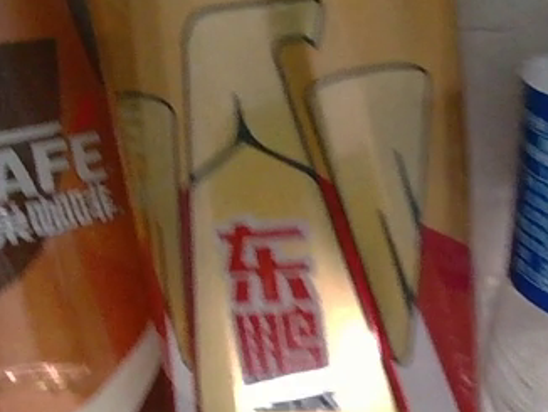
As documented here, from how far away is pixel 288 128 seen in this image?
0.330 ft

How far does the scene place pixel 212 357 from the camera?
11.9cm

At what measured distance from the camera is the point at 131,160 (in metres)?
0.122

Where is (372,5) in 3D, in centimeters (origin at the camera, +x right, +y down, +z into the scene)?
(1.4, -2.9, 9.6)

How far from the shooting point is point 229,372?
0.118 meters

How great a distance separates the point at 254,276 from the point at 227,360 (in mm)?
18

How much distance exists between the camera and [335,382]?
0.113m

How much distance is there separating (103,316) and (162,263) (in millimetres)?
25

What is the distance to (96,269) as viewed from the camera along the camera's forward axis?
138mm

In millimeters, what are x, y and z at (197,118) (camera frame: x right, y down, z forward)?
(-11, -13, 104)

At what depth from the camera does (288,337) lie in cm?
11.2

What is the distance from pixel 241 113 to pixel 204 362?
4.7 cm

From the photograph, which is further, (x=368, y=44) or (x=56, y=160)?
(x=56, y=160)

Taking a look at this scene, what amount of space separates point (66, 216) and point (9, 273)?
15 mm

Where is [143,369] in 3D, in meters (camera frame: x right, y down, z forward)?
(-0.028, 0.035, 0.146)

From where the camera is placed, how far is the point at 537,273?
0.391ft

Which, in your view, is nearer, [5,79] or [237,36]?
[237,36]

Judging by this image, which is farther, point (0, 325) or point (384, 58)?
point (0, 325)

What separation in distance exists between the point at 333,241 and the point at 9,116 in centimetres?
6.8

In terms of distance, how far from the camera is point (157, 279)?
12.6cm

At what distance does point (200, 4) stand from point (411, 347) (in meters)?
0.065
